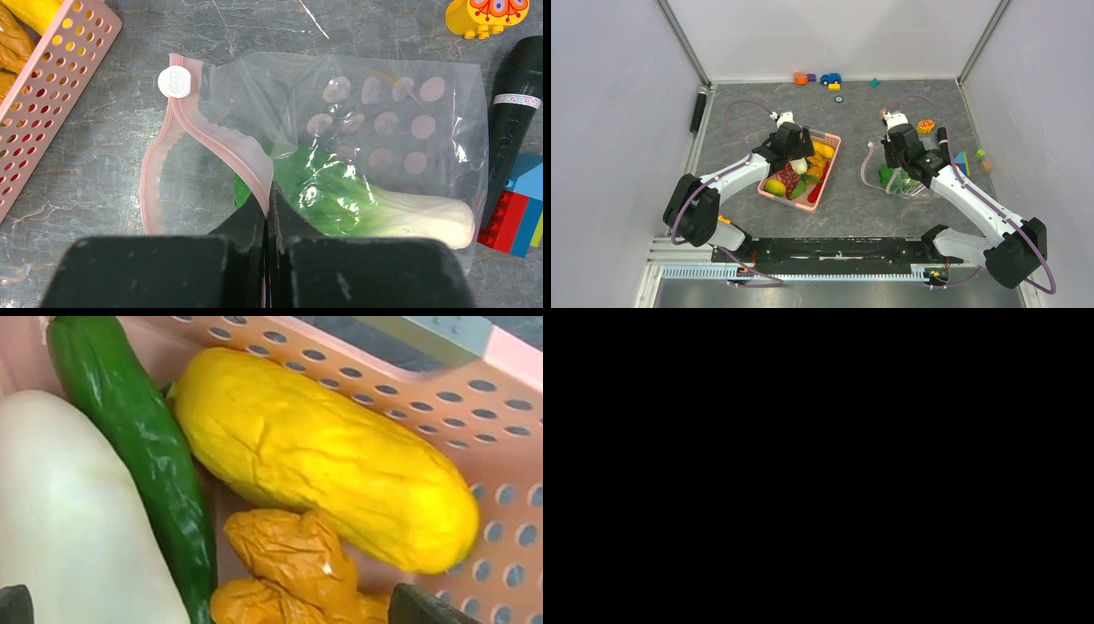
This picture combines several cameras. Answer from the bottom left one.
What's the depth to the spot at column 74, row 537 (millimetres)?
171 mm

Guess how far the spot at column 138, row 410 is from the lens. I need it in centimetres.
19.9 cm

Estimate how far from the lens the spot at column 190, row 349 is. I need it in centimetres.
22.8 cm

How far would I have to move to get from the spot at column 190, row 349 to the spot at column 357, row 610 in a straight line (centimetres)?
11.3 cm

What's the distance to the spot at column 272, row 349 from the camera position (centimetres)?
21.5 cm

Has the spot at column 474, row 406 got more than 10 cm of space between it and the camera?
yes

